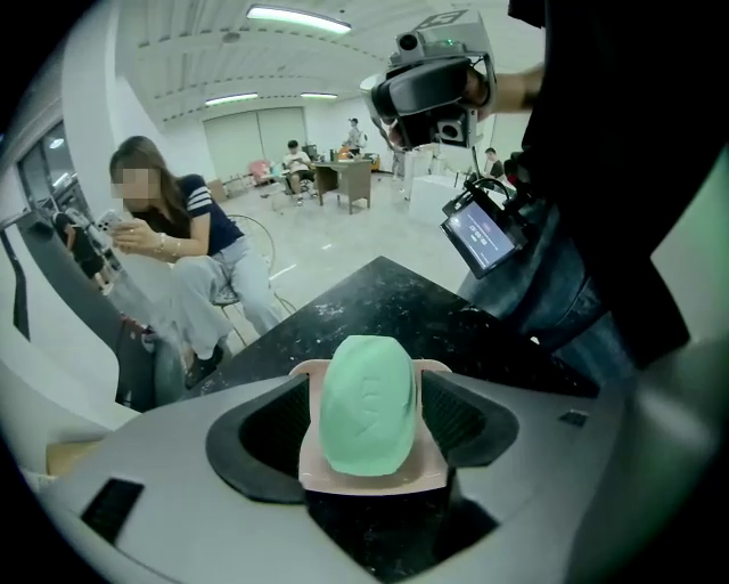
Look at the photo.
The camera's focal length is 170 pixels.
I'd like the distance from the camera to pixel (297, 199).
Roughly 3.0 metres
How far is pixel (485, 318) located from pixel (322, 163)?
Roughly 3.0 metres
depth from camera for pixel (243, 221)
Roughly 2.6 metres
Give the depth of pixel (284, 301) relative to the camera.
Roughly 1.3 metres
I want to know how far pixel (492, 258) is from pixel (335, 135).
Roughly 6.4 metres
What's the 3D distance pixel (243, 221) to pixel (297, 199)?
Roughly 1.1 metres
